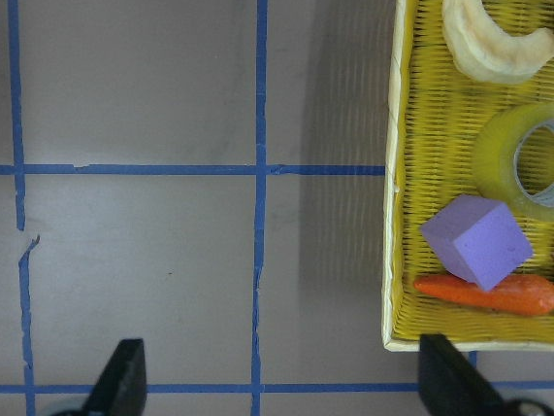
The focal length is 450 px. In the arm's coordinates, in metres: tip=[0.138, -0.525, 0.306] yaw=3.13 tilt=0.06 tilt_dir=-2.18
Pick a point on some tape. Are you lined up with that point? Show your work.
Tape: at (503, 136)
Where the gripper would land: (250, 224)
Gap right in the image ≈ 0.234 m
Gap up in the image ≈ 0.083 m
Image right, in the arm's axes = (cos(yaw), sin(yaw)) = (cos(3.13), sin(3.13)) = (-1.000, 0.012)
Image up, in the arm's axes = (-sin(yaw), cos(yaw)) = (-0.012, -1.000)
Move = gap right * image right + gap up * image up = 0.234 * (-1.000, 0.012) + 0.083 * (-0.012, -1.000) = (-0.235, -0.080) m
Target = tip + move = (0.138, -0.525) + (-0.235, -0.080) = (-0.097, -0.605) m
Distance to move = sqrt((-0.235)^2 + (-0.080)^2) = 0.248 m
Lined up (within 0.02 m)? 0.248 >= 0.02, so no
